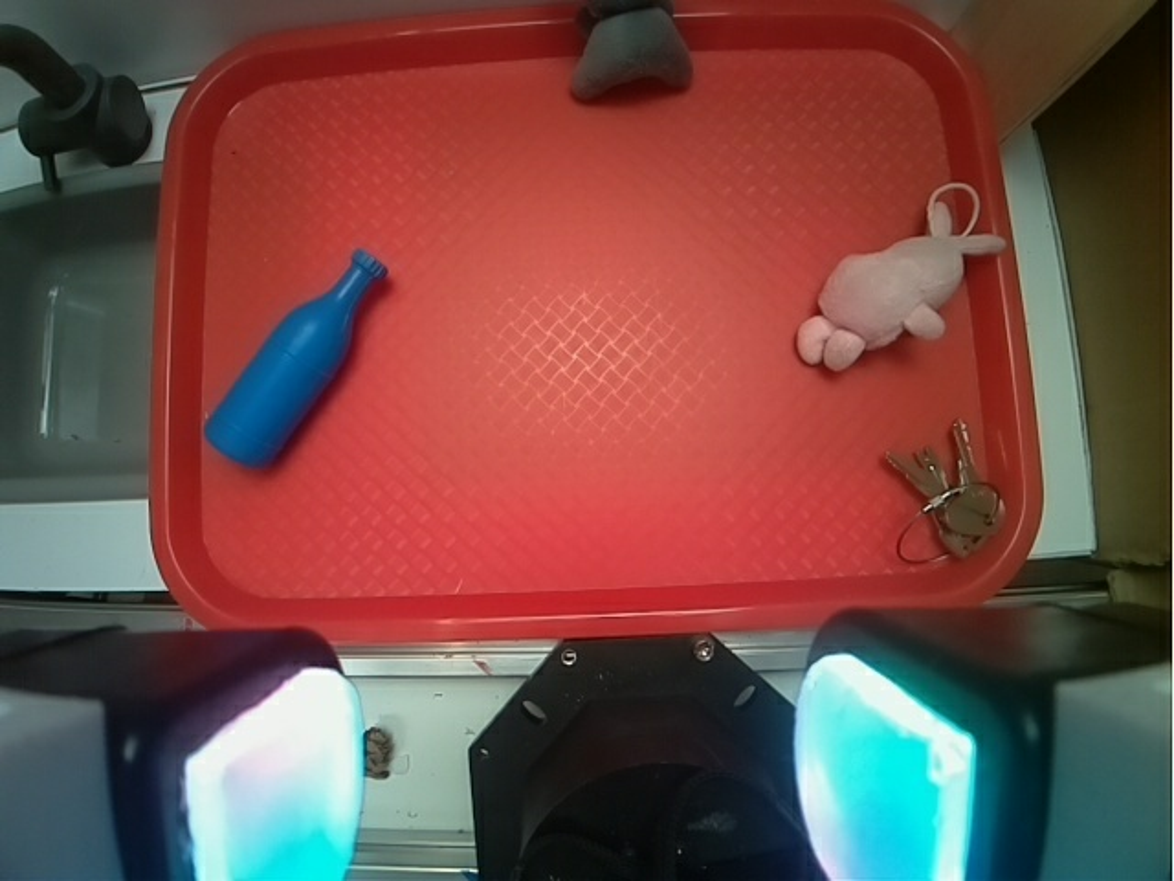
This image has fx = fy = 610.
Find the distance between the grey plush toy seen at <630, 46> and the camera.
11.1 inches or so.

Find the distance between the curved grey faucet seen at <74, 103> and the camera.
11.7 inches or so.

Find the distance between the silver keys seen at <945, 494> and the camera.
10.7 inches or so.

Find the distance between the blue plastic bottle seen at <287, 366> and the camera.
10.6 inches or so.

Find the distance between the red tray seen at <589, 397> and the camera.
11.3 inches or so.

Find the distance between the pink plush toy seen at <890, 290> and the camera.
10.1 inches or so.

